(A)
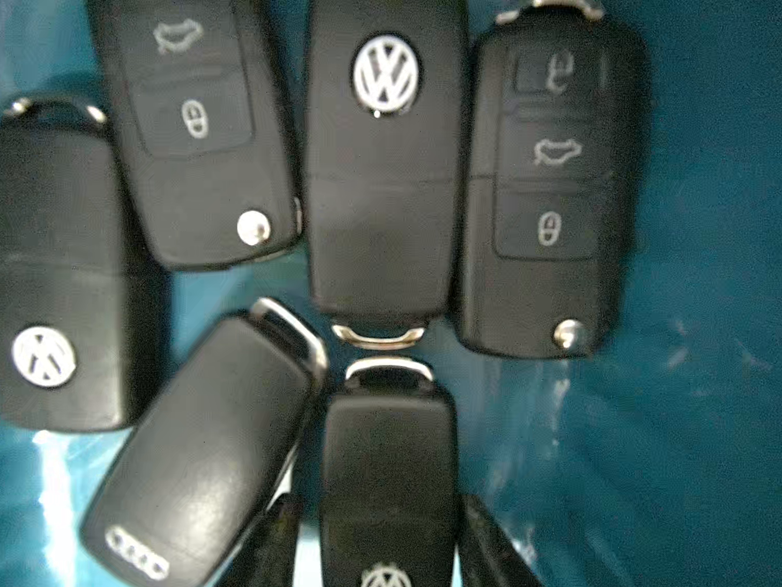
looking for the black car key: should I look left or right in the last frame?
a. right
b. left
b
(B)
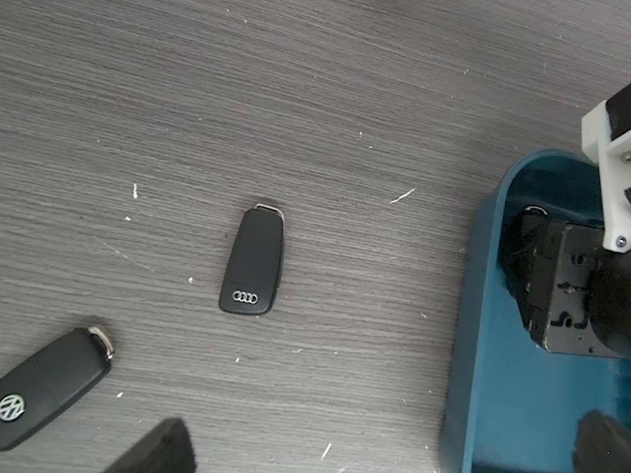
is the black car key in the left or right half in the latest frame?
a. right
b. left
b
